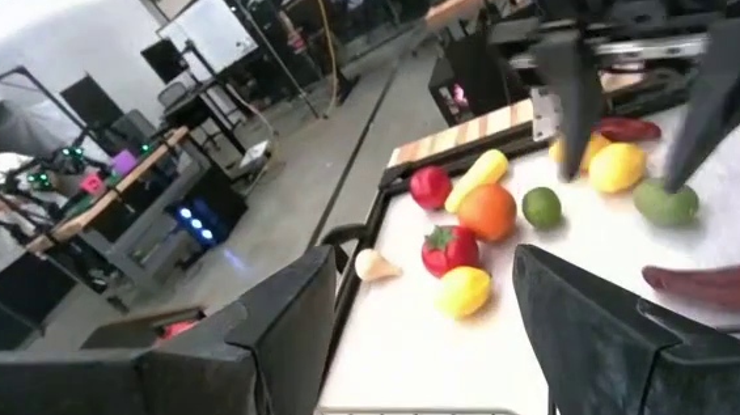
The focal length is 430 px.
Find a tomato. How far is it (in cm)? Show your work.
Pixel: (449, 248)
Endpoints: (422, 252), (478, 252)
Span in the image = 478 − 422 = 56 px
Real span ≈ 6.8 cm
Depth = focal length × real span ÷ span in the image = 430 × 6.8 ÷ 56 = 52.2 cm
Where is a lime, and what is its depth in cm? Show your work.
Pixel: (540, 206)
Endpoints: (542, 187), (542, 228)
Span in the image = 228 − 187 = 41 px
Real span ≈ 5.0 cm
Depth = focal length × real span ÷ span in the image = 430 × 5.0 ÷ 41 = 52.4 cm
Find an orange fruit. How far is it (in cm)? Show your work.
Pixel: (487, 212)
Endpoints: (470, 194), (510, 233)
Span in the image = √((510 − 470)² + (233 − 194)²) = 56 px
Real span ≈ 7.1 cm
Depth = focal length × real span ÷ span in the image = 430 × 7.1 ÷ 56 = 54.5 cm
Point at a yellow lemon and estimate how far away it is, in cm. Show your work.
Pixel: (618, 164)
Endpoints: (617, 143), (617, 191)
Span in the image = 191 − 143 = 48 px
Real span ≈ 5.8 cm
Depth = focal length × real span ÷ span in the image = 430 × 5.8 ÷ 48 = 52.0 cm
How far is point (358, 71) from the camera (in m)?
5.368
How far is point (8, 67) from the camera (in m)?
3.764
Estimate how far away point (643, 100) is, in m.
0.595
